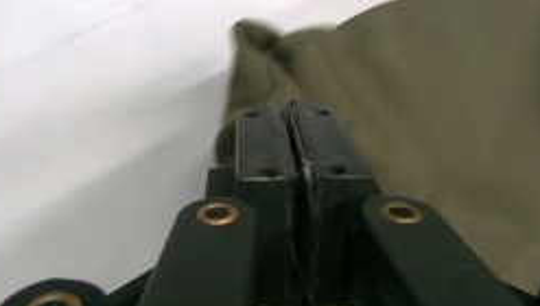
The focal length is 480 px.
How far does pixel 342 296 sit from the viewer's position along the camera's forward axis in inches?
3.64

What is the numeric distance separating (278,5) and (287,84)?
45 mm

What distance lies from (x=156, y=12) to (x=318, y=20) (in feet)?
0.221

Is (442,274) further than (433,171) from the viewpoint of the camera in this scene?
No

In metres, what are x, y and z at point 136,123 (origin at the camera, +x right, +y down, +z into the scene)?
(-0.046, -0.010, 0.163)

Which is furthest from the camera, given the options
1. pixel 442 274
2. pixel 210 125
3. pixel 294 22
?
pixel 294 22

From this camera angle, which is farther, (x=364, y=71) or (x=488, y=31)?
(x=488, y=31)

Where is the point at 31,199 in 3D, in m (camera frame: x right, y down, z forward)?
(-0.073, 0.014, 0.143)

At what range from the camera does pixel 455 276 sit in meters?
0.066

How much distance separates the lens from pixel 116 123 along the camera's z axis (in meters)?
0.161

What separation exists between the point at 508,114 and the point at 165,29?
0.151m

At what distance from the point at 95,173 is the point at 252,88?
0.200 feet

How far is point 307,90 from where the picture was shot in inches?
7.06

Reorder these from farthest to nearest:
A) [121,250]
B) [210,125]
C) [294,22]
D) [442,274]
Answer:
[294,22], [210,125], [121,250], [442,274]

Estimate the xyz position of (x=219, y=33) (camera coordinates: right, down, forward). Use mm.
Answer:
(-20, -47, 188)

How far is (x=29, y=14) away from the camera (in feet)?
0.552

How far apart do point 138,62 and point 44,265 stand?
7.8 cm

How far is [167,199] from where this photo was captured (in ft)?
0.508

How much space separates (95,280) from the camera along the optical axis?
0.138 metres

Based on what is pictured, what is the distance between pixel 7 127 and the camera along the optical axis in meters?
0.150

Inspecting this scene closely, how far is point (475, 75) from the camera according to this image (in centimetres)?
21.5

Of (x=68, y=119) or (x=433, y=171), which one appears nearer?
(x=68, y=119)

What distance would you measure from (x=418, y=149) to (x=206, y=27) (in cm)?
9.6
